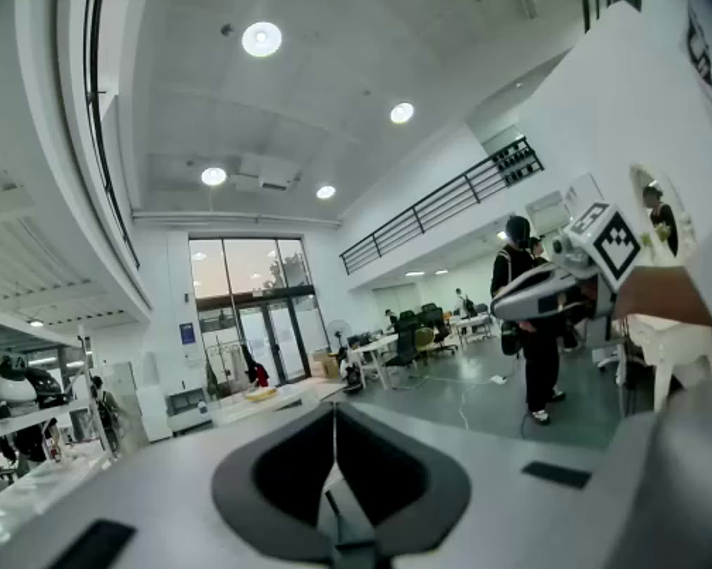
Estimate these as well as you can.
- Checking: how far is the surface at (164,394) from my camera right now?
- Approximately 279 centimeters.
- What is the distance between the camera and the surface at (327,319)?
- Approximately 616 centimeters.
- What's the straight distance from the surface at (314,297) over to the surface at (483,374)?
- Approximately 502 centimeters.
- How far back from the lens is the surface at (319,314)?
- Approximately 633 centimeters.
- How far into the scene is the surface at (314,297), counting from the camera?
- Approximately 645 centimeters.
